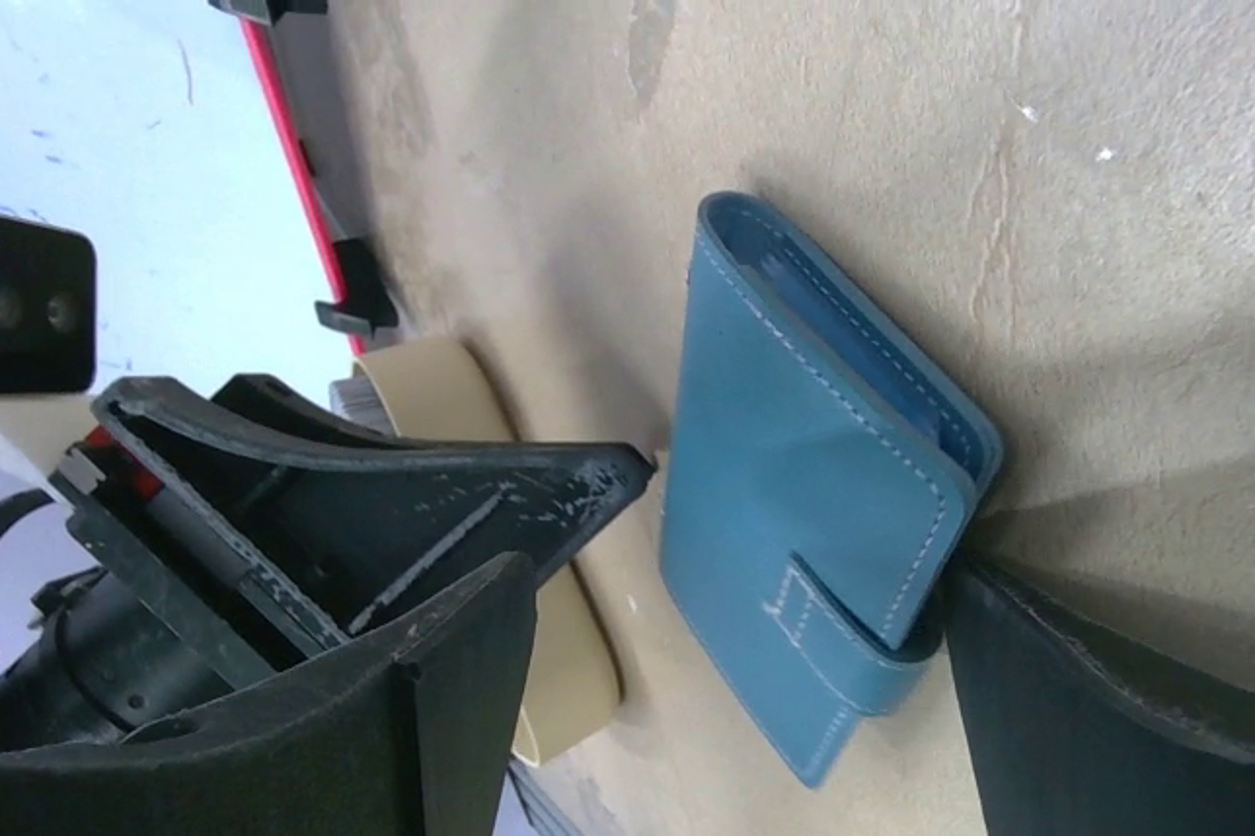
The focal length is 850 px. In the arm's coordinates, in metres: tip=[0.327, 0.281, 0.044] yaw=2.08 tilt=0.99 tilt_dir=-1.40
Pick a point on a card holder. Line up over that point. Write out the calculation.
Card holder: pixel (836, 456)
Where the gripper would land: (793, 542)
Offset right in the picture ~ 0.010 m
Offset up in the picture ~ 0.023 m
Picture right, in the arm's axes = (cos(yaw), sin(yaw)) = (cos(2.08), sin(2.08)) = (-0.487, 0.873)
Picture up, in the arm's axes = (-sin(yaw), cos(yaw)) = (-0.873, -0.487)
Move = offset right * picture right + offset up * picture up = 0.010 * (-0.487, 0.873) + 0.023 * (-0.873, -0.487) = (-0.025, -0.002) m
Goal = tip + move = (0.327, 0.281) + (-0.025, -0.002) = (0.302, 0.279) m
Length of the move = sqrt((-0.025)**2 + (-0.002)**2) = 0.025 m
Lined up already (within 0.02 m)? 0.025 >= 0.02, so no
